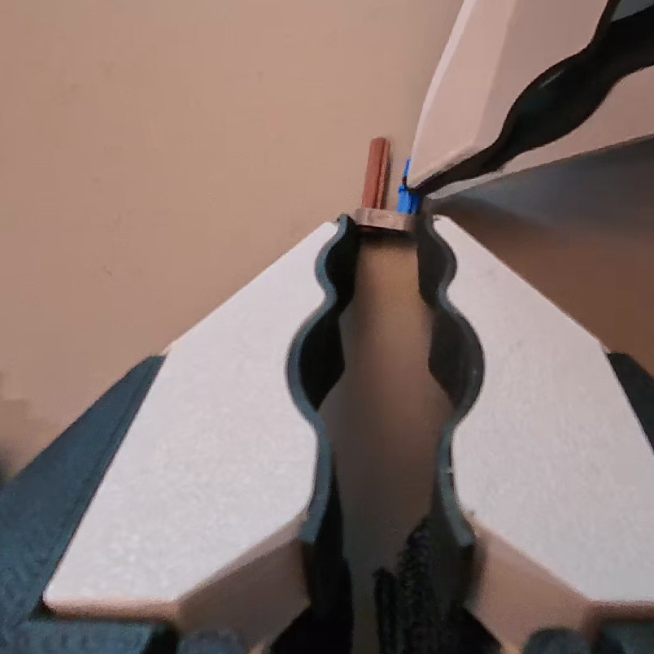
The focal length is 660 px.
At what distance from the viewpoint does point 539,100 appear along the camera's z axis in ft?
0.422

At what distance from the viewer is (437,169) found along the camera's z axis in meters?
0.134

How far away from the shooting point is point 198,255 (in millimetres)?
159

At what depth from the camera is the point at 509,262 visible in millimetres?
148

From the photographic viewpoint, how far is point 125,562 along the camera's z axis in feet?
0.231

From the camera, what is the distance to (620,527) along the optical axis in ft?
0.225

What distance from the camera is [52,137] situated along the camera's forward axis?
0.169m

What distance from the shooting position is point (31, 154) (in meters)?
0.169

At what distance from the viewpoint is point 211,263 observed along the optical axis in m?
0.158
